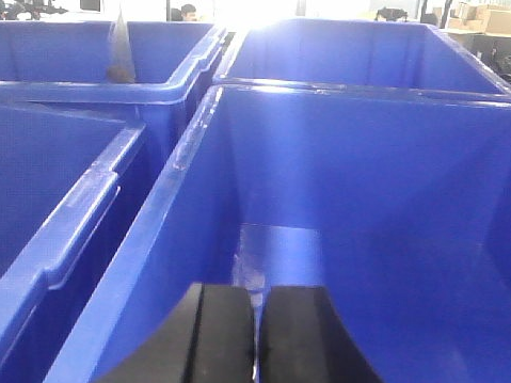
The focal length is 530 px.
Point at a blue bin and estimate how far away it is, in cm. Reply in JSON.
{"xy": [300, 53], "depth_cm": 96.4}
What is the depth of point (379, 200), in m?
0.611
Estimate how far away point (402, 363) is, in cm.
45.4
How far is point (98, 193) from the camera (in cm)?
36.1
